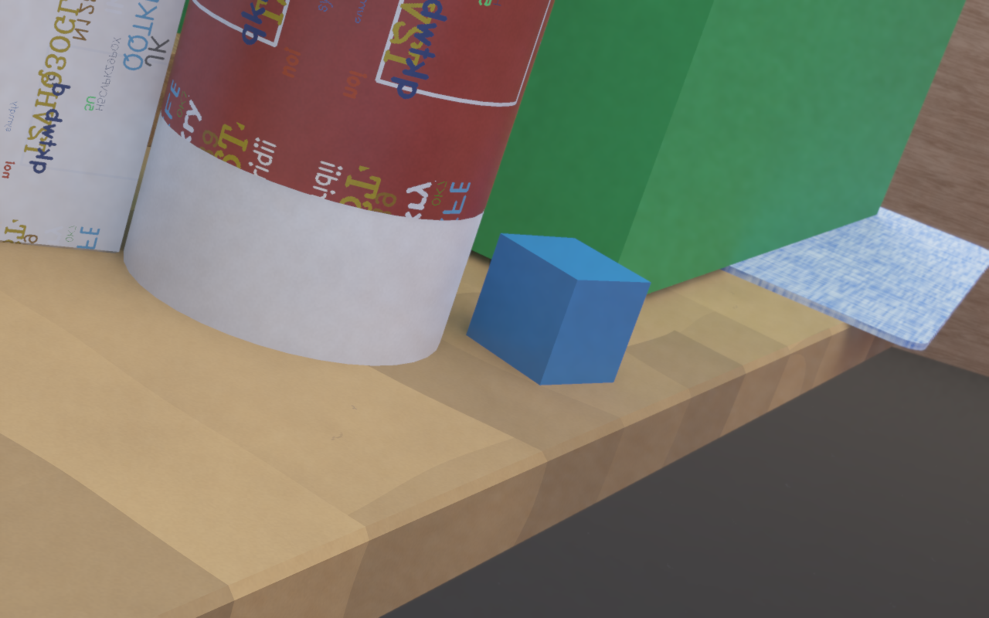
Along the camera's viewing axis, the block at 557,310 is 41 cm out.
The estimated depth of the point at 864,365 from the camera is 402 cm.
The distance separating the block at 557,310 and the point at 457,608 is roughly 174 cm.
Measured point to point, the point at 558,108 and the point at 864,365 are 366 cm apart.
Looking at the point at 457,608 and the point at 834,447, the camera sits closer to the point at 457,608.
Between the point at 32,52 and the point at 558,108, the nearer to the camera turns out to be the point at 32,52.
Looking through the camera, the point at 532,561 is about 231 cm away.
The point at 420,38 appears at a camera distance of 35 cm.
